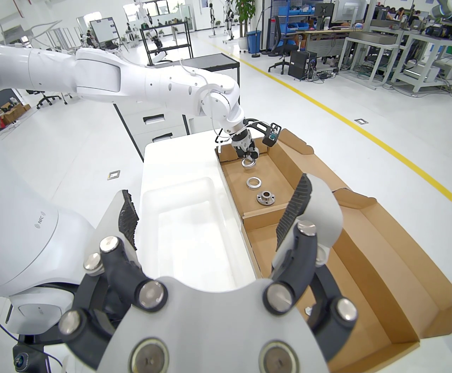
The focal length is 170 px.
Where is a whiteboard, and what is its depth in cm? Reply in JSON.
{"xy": [104, 27], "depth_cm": 407.3}
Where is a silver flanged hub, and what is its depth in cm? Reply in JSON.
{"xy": [266, 198], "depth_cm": 51.9}
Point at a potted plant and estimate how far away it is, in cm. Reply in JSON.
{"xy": [245, 9], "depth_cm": 437.9}
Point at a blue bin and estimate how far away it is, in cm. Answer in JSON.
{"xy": [253, 40], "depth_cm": 445.7}
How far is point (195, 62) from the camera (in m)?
1.034
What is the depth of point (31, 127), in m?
3.079
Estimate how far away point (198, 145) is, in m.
0.779
